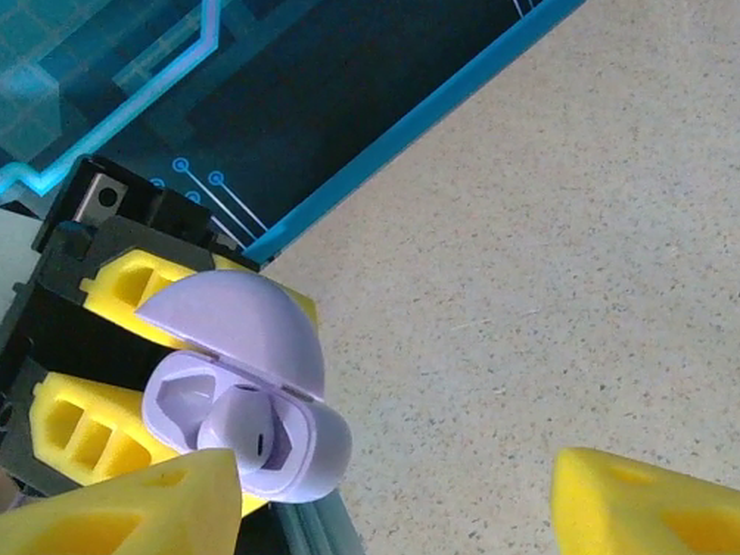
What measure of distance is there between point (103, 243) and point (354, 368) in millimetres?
364

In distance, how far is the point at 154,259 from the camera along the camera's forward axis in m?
0.146

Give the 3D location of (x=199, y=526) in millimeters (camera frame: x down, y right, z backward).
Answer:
(33, -23, -78)

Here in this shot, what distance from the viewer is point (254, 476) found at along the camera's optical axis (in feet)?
0.366

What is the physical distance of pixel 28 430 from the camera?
145mm

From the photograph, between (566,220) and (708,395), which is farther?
(566,220)

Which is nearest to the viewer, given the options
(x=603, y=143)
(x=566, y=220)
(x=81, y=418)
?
(x=81, y=418)

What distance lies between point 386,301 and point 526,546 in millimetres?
249

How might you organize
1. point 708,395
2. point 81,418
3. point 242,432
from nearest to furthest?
point 242,432 → point 81,418 → point 708,395

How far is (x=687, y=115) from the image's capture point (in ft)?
1.544

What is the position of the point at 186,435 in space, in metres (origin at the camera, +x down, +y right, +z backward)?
(0.033, -0.039, -0.124)

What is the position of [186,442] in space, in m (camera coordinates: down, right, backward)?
(0.035, -0.038, -0.122)

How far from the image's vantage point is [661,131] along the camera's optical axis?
47.5 cm

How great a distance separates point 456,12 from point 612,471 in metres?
0.718

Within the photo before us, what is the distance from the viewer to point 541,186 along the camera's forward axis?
0.514 m

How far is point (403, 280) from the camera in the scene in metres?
0.536

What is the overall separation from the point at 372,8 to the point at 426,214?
268mm

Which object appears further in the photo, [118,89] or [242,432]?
[118,89]

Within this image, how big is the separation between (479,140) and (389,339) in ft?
0.806

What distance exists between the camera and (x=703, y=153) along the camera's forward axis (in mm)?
438

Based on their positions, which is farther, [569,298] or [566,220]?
[566,220]

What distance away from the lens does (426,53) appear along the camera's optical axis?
2.334 ft

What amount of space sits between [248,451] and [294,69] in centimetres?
62.1
